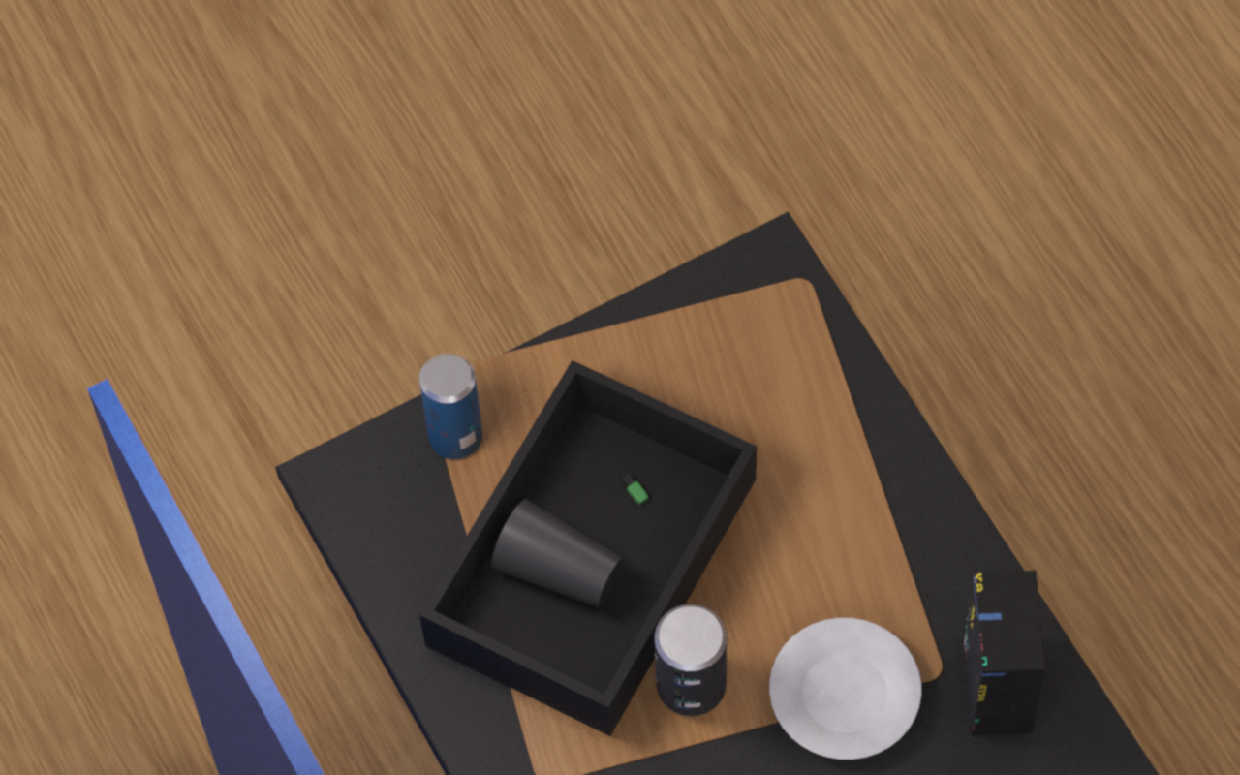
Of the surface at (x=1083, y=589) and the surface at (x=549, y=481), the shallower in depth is the surface at (x=549, y=481).
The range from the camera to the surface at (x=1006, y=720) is 3.4 meters.
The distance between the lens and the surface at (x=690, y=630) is 3.4 meters.
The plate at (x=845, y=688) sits 3.5 meters from the camera.
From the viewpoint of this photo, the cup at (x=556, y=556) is 3.5 meters away.
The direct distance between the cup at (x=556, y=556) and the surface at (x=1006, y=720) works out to 0.4 meters.
